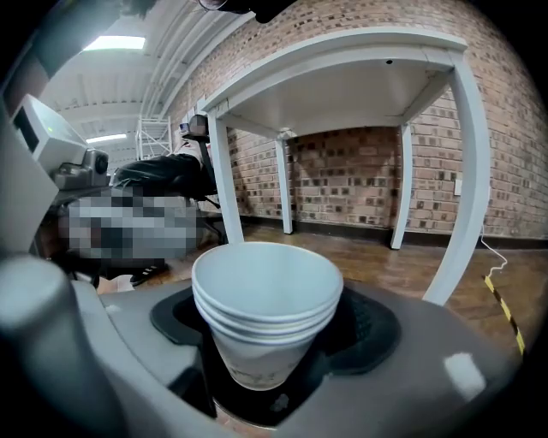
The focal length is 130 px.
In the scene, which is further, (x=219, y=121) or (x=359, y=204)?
(x=359, y=204)

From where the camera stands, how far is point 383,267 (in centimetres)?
45.6

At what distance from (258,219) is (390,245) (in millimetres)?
992

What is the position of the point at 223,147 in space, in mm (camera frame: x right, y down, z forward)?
(-185, -238, 419)

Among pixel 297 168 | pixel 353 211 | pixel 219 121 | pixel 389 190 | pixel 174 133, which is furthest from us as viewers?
pixel 174 133

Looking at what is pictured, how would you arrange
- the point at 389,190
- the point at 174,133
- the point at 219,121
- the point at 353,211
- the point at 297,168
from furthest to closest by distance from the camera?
the point at 174,133 > the point at 297,168 > the point at 353,211 > the point at 389,190 > the point at 219,121

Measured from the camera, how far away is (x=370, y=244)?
638 millimetres

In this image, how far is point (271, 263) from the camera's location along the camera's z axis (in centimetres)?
10.3

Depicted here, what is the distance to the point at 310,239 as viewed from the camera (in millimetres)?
799

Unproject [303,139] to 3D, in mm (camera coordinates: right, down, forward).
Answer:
(186, -467, 742)

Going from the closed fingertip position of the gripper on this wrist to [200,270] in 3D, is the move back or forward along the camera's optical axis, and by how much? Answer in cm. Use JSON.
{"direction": "back", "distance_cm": 3.3}

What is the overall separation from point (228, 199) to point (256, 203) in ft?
2.133

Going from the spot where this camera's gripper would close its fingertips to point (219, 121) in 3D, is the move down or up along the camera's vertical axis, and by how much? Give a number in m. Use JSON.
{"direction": "up", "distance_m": 0.383}

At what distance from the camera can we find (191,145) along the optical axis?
0.830 metres

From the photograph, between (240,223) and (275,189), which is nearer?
(240,223)

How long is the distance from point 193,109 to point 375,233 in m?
2.303

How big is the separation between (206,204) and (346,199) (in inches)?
66.62

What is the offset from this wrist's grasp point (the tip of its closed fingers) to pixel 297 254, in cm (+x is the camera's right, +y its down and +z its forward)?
(2.7, -1.8, -0.1)

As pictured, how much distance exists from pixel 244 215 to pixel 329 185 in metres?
0.821

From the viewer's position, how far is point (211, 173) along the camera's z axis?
0.848m

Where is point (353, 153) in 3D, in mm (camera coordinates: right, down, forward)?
(438, -332, 611)

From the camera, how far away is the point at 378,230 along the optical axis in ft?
2.056

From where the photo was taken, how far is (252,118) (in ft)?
1.552

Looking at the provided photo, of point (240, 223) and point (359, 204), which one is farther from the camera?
point (359, 204)

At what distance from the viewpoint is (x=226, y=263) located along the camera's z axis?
3.70 inches

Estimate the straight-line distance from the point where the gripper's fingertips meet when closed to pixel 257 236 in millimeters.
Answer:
845

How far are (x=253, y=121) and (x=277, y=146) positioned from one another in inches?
10.98
